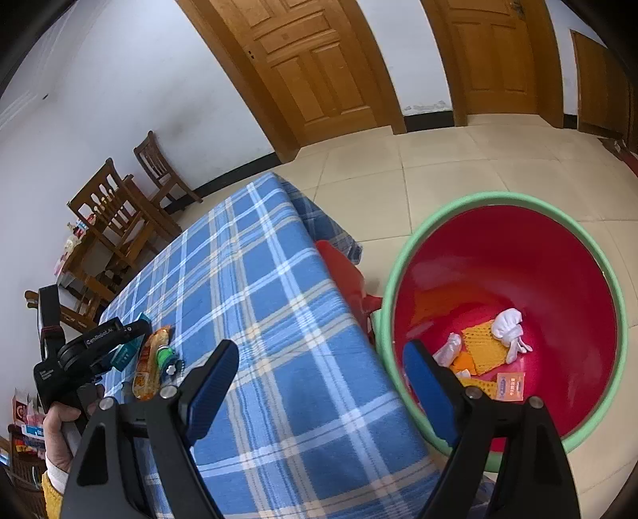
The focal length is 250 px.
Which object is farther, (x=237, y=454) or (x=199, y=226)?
(x=199, y=226)

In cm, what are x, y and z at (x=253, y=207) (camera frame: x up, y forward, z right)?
(10.4, 34.2, -9.9)

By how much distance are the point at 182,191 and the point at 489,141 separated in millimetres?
2665

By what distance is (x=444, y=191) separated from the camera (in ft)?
3.151

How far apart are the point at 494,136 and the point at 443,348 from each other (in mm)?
1500

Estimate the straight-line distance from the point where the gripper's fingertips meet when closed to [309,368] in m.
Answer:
0.045

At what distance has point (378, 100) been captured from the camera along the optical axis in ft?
4.529

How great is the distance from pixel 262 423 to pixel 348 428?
0.064 m

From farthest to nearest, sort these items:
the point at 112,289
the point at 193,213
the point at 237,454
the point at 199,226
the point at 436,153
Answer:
the point at 193,213 > the point at 112,289 > the point at 436,153 > the point at 199,226 > the point at 237,454

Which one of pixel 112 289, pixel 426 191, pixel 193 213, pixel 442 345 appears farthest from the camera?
pixel 193 213

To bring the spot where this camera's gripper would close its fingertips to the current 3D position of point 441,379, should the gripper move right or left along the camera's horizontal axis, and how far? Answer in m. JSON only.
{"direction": "right", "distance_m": 0.044}

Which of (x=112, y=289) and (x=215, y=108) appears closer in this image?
(x=112, y=289)

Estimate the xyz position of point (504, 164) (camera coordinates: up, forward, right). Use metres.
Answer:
(0.583, 0.895, 0.955)

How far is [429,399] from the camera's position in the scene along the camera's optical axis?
79 millimetres

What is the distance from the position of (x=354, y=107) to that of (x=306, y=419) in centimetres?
192.4

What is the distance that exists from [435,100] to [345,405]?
1733 millimetres

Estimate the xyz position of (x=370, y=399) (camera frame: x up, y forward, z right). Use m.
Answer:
(-0.074, 0.134, 0.031)

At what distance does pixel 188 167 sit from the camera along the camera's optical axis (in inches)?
74.29

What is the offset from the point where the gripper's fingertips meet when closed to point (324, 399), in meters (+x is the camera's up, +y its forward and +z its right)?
(-0.043, 0.016, 0.002)

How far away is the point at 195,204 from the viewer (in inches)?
86.36

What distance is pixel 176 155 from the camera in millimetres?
1773

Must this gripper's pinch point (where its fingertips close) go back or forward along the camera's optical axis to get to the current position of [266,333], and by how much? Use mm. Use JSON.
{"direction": "forward", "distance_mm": 68}

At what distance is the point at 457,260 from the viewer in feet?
0.844

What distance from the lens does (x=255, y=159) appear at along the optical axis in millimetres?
1797

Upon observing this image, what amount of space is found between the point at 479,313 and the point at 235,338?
37.2 centimetres

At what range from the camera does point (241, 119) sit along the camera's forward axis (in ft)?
4.913
